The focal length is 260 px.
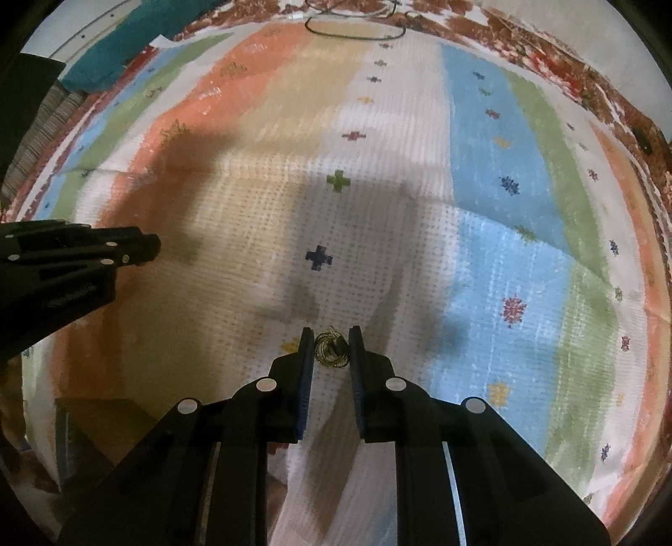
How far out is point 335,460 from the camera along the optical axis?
0.386 feet

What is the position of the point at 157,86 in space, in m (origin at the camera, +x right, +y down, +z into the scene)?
(-0.278, -0.296, 0.249)

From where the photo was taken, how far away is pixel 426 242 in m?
0.150

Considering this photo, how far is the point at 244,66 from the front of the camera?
0.240 m

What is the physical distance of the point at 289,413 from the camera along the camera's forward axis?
0.070m

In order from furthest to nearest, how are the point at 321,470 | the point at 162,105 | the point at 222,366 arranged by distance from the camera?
the point at 162,105, the point at 222,366, the point at 321,470

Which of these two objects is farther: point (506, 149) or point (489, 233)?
point (506, 149)

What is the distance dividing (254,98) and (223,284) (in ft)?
0.647

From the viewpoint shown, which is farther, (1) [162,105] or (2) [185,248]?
(1) [162,105]

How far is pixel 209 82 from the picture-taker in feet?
0.756

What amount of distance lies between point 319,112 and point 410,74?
0.139 m

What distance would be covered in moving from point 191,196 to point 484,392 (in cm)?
24.9

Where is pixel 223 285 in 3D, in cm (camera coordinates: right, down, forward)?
(-7.0, 0.7, 15.2)

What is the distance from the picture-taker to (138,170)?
18.5cm

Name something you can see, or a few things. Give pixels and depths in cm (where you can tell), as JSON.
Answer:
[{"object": "metal jewelry box", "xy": [80, 428]}, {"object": "stone", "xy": [331, 347], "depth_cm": 14.0}]

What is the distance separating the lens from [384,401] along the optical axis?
0.246 ft

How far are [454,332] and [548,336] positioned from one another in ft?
0.283

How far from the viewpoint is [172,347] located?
140 millimetres
